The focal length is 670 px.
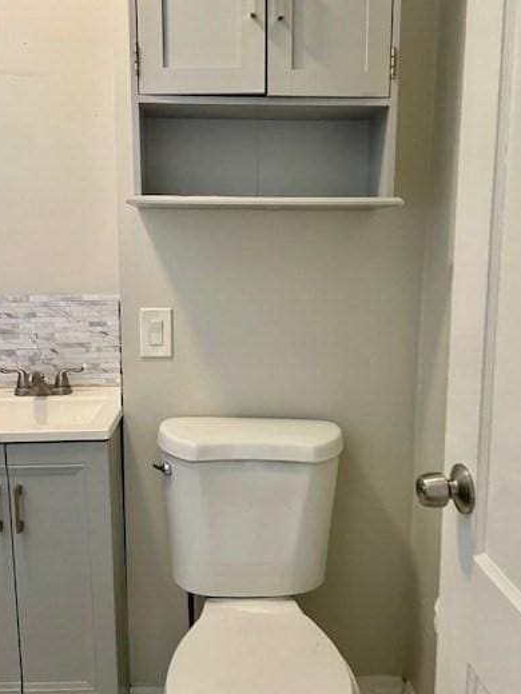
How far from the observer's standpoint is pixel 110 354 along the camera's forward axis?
1879 mm

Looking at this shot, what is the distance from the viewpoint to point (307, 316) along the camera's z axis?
1.76m

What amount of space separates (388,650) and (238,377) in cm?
91

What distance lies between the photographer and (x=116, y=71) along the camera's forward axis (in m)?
1.66

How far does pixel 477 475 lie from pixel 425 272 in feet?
3.29

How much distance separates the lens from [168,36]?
55.5 inches

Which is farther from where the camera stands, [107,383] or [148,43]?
[107,383]

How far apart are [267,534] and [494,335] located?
0.98 metres

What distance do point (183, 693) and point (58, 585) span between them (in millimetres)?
491

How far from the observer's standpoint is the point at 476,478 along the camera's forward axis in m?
0.81

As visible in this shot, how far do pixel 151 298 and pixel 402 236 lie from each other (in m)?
0.67

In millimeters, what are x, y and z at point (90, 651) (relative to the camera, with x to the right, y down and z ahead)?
(-419, 751, 1625)

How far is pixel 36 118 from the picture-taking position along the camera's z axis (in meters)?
1.77

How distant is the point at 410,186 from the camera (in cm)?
171

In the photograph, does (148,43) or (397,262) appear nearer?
(148,43)

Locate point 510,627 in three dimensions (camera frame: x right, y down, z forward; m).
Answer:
(0.27, 0.31, 0.73)

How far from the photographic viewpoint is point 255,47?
4.63 feet

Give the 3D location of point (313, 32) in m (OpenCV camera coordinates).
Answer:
(0.11, -0.67, 1.43)

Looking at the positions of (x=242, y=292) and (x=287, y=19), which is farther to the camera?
(x=242, y=292)

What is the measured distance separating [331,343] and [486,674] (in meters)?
1.06

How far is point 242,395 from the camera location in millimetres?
1779
